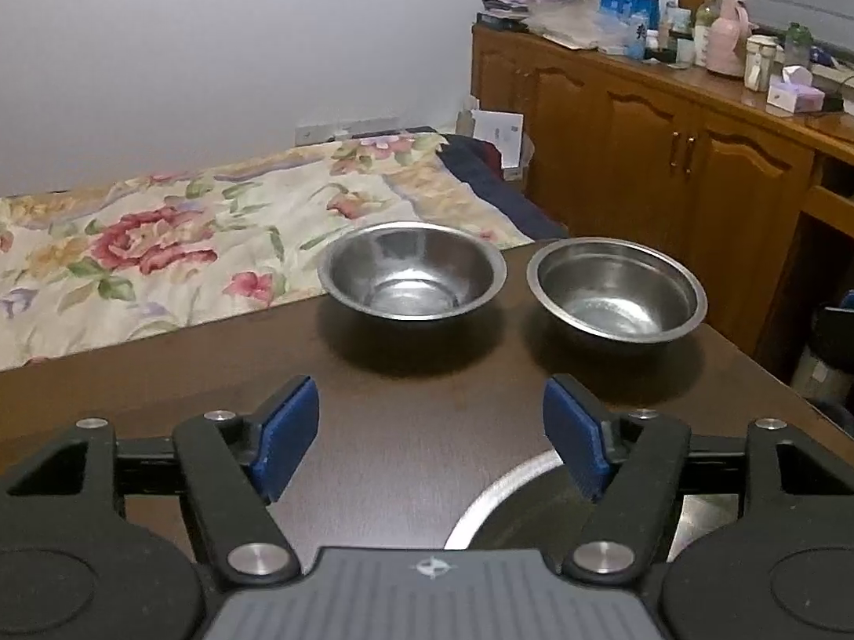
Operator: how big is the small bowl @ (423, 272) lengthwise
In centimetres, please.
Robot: 13.2 cm
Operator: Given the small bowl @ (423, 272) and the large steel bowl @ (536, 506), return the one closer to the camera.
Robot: the large steel bowl
